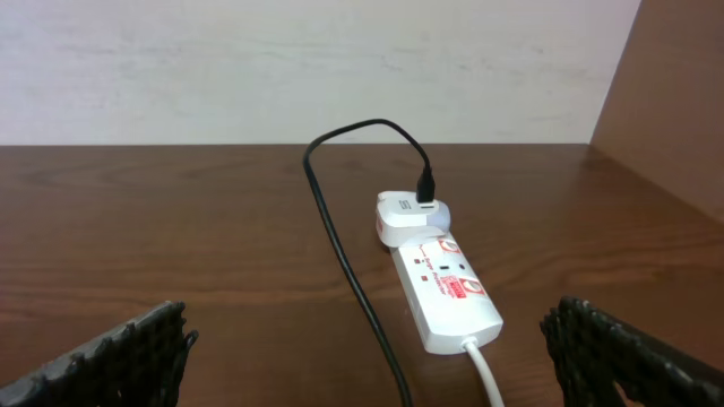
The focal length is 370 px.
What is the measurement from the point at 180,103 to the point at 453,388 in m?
0.526

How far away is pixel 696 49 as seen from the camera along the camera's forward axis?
1.652 ft

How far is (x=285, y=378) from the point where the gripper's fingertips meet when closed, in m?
0.187

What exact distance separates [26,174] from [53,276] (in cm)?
25.1

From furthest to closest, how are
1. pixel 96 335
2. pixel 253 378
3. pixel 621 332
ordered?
pixel 96 335
pixel 253 378
pixel 621 332

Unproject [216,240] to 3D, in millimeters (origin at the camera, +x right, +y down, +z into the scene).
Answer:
(-147, 40, 381)

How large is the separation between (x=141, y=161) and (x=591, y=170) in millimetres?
696

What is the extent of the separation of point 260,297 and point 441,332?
153 millimetres

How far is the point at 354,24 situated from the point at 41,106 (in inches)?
18.37

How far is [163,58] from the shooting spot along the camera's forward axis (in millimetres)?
516

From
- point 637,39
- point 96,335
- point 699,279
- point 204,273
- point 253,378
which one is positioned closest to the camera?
point 253,378

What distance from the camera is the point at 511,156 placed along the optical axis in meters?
0.622

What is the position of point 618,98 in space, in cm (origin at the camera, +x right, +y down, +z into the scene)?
(45.2, -17.9, 63.3)

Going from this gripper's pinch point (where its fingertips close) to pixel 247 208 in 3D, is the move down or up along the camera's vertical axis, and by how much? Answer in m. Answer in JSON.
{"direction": "up", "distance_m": 0.027}

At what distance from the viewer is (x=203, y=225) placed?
0.401 metres

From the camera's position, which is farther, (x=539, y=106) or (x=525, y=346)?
(x=539, y=106)

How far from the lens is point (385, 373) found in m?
0.259

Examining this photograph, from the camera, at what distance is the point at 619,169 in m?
0.600

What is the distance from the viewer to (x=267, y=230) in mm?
400

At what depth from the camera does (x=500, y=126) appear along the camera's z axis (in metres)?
0.655

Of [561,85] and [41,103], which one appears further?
[561,85]

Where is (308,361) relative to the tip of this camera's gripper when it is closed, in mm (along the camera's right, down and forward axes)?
(-36, 81, 170)

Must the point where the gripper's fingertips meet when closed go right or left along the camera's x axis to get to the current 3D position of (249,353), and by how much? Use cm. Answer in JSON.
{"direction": "left", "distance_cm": 8.0}

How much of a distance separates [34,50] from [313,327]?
538 millimetres

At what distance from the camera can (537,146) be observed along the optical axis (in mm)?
670

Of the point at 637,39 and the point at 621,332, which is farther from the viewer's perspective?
the point at 637,39

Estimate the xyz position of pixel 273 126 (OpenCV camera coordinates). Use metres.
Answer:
(-0.137, -0.122, 0.590)
